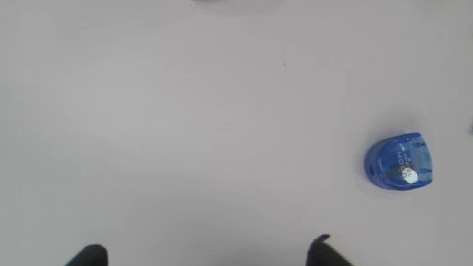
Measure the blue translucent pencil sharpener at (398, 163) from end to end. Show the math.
Physical span: about 3.5 cm
Endpoints: (392, 138), (405, 190)
Span in pixels = sqrt((405 - 392)^2 + (190 - 138)^2) = 54 px
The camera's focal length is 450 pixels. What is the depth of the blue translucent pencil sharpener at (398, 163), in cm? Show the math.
Depth = focal length * physical span / span in pixels = 450 * 3.5 / 54 = 29.2 cm
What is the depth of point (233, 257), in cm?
31.6
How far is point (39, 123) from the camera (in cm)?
31.4
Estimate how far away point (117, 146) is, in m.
0.315
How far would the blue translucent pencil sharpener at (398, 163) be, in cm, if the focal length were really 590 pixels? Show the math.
Depth = focal length * physical span / span in pixels = 590 * 3.5 / 54 = 38.2 cm
